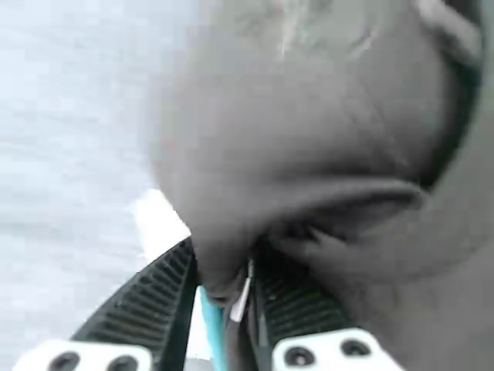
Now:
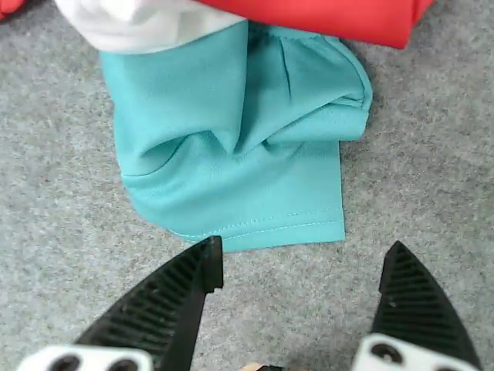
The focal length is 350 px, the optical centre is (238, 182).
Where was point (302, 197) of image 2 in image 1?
out of view
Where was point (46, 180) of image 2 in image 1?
out of view
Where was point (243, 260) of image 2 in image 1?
out of view
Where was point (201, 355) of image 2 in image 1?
out of view
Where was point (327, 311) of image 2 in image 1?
out of view
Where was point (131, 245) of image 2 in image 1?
out of view
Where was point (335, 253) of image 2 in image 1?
out of view
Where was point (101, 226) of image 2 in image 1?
out of view
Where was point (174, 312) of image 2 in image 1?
on the gripper
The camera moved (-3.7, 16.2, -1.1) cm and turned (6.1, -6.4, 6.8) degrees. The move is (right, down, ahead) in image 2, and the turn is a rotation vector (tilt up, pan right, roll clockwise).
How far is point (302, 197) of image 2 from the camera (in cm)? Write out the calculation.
Match in image 1: out of view, so can't triangulate
Depth by eye ≈ 18.4 cm
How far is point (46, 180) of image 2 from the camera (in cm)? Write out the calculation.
Match in image 1: out of view, so can't triangulate
Depth by eye ≈ 19.2 cm
